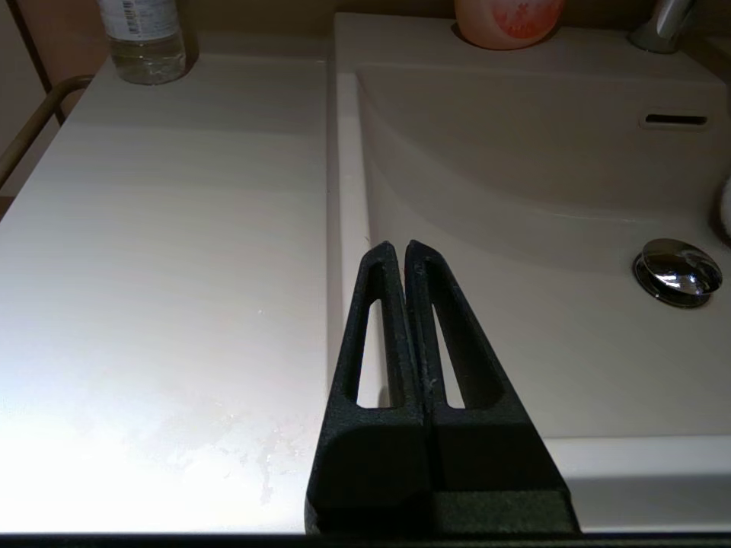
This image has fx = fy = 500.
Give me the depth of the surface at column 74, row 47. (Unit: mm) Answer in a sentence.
In camera coordinates, the surface at column 74, row 47 has a depth of 498 mm.
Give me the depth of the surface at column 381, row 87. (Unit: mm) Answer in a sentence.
In camera coordinates, the surface at column 381, row 87 has a depth of 417 mm.
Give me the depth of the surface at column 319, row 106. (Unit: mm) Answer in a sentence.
In camera coordinates, the surface at column 319, row 106 has a depth of 459 mm.
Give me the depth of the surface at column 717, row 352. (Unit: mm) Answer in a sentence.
In camera coordinates, the surface at column 717, row 352 has a depth of 396 mm.
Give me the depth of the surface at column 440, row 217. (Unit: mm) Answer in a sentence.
In camera coordinates, the surface at column 440, row 217 has a depth of 427 mm.
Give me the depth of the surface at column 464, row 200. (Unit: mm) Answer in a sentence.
In camera coordinates, the surface at column 464, row 200 has a depth of 458 mm.
